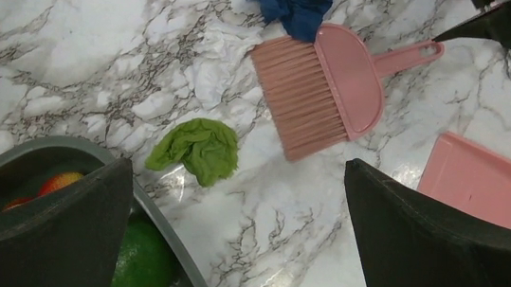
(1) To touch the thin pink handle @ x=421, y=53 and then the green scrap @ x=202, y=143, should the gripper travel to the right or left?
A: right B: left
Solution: B
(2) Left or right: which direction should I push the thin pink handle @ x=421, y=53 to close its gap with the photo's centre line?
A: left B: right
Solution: A
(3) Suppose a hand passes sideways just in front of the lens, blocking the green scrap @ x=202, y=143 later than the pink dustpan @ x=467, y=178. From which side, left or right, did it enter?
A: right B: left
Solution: A
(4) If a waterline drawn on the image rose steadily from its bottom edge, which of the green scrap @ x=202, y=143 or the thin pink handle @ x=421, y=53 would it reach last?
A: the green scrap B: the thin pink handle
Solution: B
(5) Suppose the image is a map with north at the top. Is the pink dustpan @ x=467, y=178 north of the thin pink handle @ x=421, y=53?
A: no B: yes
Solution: A
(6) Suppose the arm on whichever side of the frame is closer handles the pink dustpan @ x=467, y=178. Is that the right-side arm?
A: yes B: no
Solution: A
